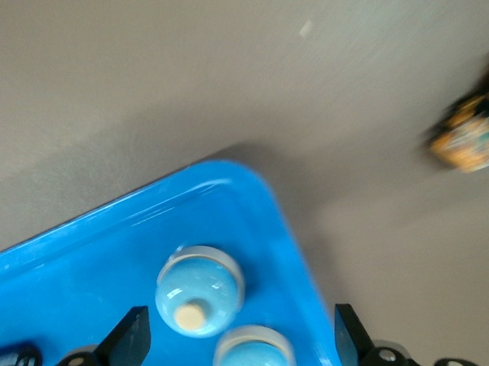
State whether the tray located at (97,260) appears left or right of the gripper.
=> left
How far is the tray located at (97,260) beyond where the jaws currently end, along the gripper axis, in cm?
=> 9.1 cm
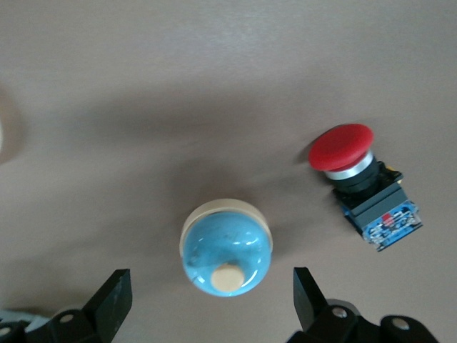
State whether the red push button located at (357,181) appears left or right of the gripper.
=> right
